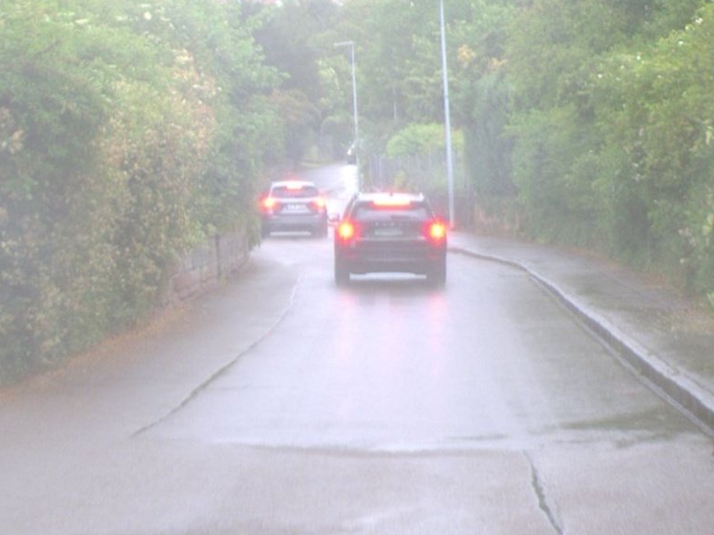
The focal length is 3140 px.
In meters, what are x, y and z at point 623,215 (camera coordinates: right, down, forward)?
(5.12, -1.00, 60.31)

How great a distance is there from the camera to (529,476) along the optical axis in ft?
53.4

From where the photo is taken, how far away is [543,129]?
64.8 meters

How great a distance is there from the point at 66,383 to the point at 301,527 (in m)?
9.51

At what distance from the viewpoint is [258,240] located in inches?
2015

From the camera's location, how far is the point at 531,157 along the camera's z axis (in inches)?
2822

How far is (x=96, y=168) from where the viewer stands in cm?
2549

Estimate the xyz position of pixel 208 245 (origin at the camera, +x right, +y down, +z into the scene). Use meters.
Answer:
(-1.98, -0.30, 42.18)

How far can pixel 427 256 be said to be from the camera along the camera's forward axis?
48.6 metres

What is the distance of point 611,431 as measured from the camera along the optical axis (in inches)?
774

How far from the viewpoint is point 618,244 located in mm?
54818

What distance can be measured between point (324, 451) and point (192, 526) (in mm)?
3730

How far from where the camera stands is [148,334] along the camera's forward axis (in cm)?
3007

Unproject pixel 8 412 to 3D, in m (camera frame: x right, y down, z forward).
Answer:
(-2.25, 0.93, 20.42)
